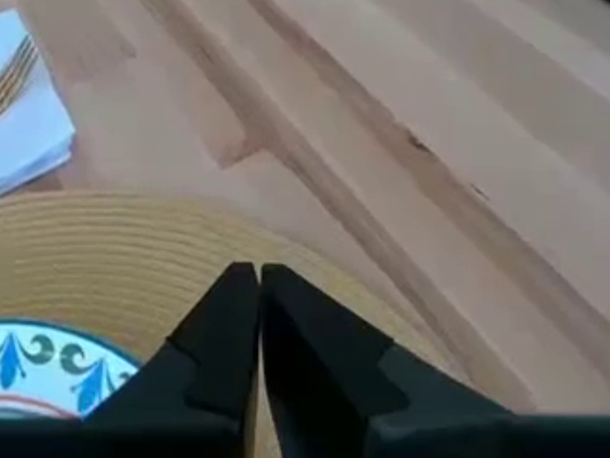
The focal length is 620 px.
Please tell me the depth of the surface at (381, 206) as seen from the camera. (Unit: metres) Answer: Depth: 0.286 m.
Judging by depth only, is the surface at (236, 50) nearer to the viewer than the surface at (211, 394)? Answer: no
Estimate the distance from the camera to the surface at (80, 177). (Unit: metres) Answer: Close to 0.294 m.
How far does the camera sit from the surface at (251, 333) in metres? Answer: Approximately 0.078 m.
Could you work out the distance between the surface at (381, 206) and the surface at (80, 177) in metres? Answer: Close to 0.145 m.
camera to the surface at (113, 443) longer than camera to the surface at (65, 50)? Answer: no
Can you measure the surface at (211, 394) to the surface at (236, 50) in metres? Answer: Just about 0.304 m.
